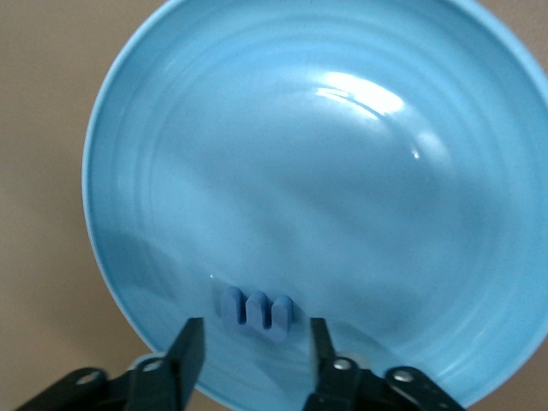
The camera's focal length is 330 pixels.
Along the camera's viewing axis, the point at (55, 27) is 15.8 centimeters out.
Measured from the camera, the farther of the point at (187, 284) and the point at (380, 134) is the point at (187, 284).
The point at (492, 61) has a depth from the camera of 10.3 centimeters.
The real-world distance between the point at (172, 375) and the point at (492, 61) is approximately 14.5 centimeters.
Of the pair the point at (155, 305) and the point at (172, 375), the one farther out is the point at (155, 305).
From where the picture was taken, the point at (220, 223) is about 15.7 centimeters away.
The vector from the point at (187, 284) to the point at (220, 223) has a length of 4.0 centimeters.
